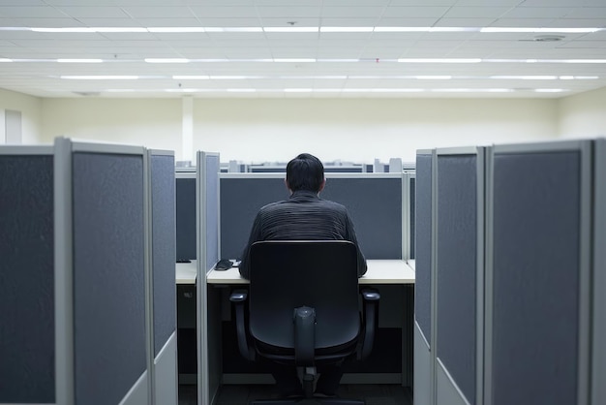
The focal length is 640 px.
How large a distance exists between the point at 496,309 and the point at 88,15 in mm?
4969

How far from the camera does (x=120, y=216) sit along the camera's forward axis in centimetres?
137

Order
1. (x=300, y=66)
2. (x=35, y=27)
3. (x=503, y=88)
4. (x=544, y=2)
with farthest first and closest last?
1. (x=503, y=88)
2. (x=300, y=66)
3. (x=35, y=27)
4. (x=544, y=2)

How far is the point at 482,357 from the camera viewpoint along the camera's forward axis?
4.25 feet

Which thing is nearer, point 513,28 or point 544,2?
point 544,2

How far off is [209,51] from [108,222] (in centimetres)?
599

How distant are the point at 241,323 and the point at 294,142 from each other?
930cm

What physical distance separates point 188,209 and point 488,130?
9497 millimetres

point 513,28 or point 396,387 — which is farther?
point 513,28

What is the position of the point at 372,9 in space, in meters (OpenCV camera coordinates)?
(0.56, -1.55, 5.17)

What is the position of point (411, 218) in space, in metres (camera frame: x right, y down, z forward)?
(0.49, 0.07, 2.91)

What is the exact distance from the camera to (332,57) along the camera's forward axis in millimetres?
7418

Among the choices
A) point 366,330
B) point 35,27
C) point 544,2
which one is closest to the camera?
point 366,330

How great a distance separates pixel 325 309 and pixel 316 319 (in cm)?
4

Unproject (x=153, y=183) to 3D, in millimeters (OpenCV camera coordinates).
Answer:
(-391, -49, 1685)

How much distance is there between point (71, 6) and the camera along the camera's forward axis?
5.07 metres

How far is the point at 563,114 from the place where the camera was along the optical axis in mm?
11469

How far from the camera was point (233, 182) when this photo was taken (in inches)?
114

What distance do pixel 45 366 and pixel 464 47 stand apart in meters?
6.37

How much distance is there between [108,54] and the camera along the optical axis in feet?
23.7

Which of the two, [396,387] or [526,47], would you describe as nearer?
[396,387]

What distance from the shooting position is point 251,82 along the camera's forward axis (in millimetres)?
9484

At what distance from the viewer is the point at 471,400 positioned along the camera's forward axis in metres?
1.37
